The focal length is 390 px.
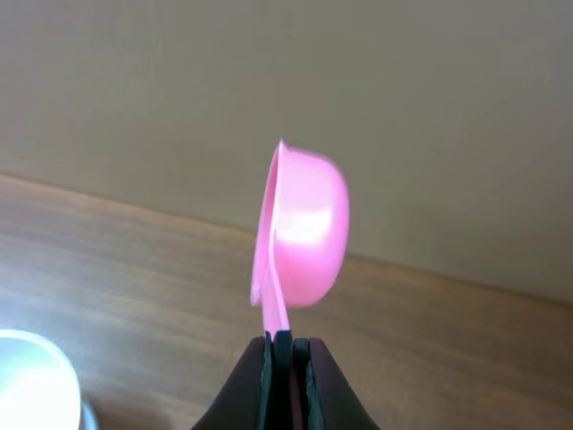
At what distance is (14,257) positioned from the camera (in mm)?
491

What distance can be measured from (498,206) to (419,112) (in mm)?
149

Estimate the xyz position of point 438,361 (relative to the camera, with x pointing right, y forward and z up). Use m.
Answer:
(0.176, 0.444, -0.169)

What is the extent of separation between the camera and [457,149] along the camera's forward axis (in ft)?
1.246

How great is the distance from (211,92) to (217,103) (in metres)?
0.013

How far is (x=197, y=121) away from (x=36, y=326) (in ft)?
0.967

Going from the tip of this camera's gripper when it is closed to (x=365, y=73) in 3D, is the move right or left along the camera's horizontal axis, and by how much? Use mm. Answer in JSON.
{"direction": "right", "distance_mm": 71}

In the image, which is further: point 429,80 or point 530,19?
point 429,80

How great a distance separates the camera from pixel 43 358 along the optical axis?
0.333 metres

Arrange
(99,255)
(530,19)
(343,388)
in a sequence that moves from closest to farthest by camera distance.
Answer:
(343,388), (530,19), (99,255)

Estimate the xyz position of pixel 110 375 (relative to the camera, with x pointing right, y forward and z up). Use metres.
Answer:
(-0.186, 0.407, -0.169)

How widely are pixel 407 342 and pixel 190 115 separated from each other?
0.361 meters

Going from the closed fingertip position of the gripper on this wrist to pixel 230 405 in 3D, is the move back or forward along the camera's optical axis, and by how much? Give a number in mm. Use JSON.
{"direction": "back", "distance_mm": 34}

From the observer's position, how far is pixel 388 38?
1.047 feet

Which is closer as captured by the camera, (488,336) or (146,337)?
(146,337)

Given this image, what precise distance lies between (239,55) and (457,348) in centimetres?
40.5

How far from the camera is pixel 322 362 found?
78 millimetres

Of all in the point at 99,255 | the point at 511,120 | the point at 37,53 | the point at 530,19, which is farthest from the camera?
the point at 99,255

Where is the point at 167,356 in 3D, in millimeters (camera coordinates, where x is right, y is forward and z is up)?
(-130, 424, -155)

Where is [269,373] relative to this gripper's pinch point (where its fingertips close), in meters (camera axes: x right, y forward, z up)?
(-0.004, -0.020, 0.004)

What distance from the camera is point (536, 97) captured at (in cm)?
32.5

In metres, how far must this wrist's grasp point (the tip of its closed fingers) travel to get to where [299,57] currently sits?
0.309

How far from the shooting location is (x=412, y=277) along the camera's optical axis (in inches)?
20.31

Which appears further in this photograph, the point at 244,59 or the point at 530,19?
the point at 244,59

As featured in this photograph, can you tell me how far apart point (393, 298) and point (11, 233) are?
51.0cm

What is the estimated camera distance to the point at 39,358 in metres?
0.336

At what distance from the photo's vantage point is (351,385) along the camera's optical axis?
0.420 m
